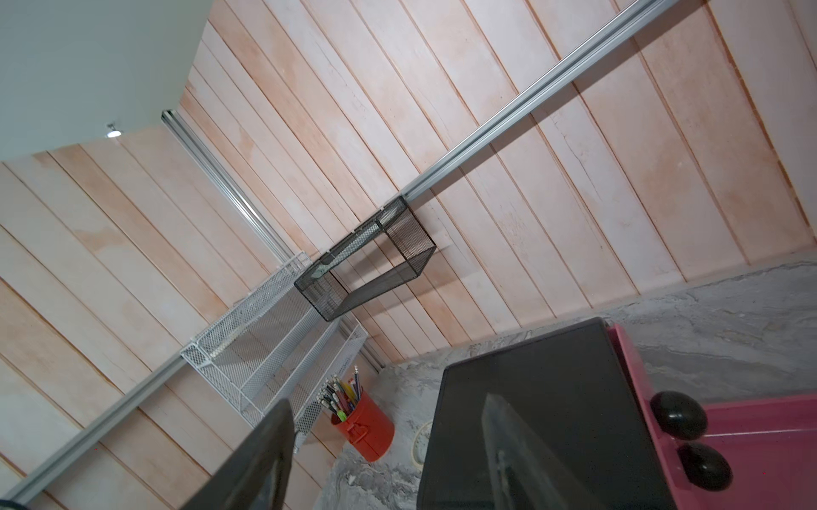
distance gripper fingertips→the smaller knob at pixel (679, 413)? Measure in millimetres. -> 248
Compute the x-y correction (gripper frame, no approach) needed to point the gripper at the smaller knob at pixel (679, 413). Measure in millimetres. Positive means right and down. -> [211, 105]
